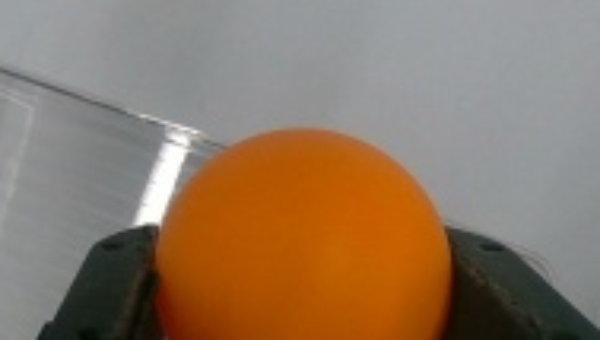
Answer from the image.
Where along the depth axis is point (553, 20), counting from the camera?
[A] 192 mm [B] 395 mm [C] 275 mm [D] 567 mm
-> C
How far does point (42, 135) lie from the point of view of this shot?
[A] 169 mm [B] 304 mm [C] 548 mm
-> B
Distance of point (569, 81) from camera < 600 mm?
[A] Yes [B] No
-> A
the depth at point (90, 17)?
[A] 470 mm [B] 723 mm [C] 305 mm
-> C
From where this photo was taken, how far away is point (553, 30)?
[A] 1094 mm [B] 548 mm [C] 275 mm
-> C
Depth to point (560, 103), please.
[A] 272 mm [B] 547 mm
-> A
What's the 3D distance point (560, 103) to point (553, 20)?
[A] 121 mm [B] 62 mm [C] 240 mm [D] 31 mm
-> D
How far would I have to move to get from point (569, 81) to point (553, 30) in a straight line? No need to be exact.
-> 20 mm
